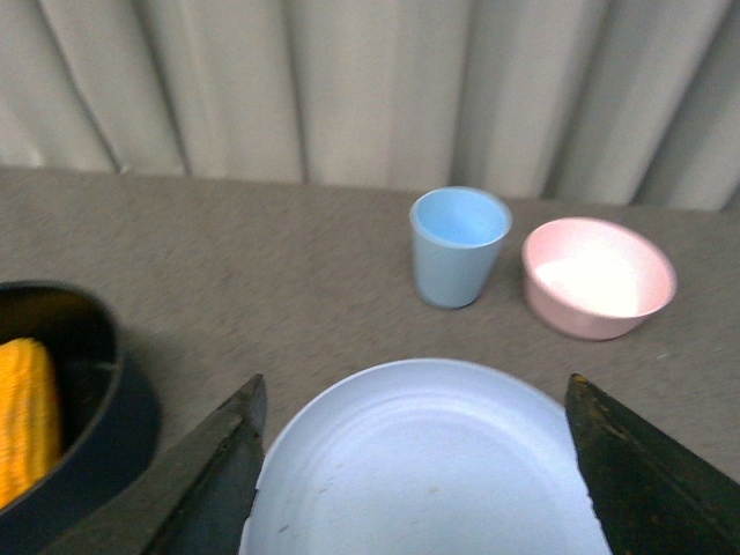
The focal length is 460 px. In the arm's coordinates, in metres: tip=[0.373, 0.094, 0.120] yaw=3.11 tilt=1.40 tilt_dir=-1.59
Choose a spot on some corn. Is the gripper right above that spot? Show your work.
Corn: at (29, 398)
Spot straight below the gripper: below the picture
Error right in the picture ≈ -0.236 m
Error up in the picture ≈ 0.115 m
Picture right, in the arm's axes = (cos(yaw), sin(yaw)) = (cos(3.11), sin(3.11)) = (-1.000, 0.032)
Picture up, in the arm's axes = (-sin(yaw), cos(yaw)) = (-0.032, -1.000)
Move = error right × picture right + error up × picture up = -0.236 × (-1.000, 0.032) + 0.115 × (-0.032, -1.000) = (0.232, -0.123) m
Goal = tip + move = (0.373, 0.094) + (0.232, -0.123) = (0.605, -0.029) m
Length of the move = √(0.232² + (-0.123)²) = 0.263 m
Lined up (within 0.02 m)? 0.263 ≥ 0.02, so no
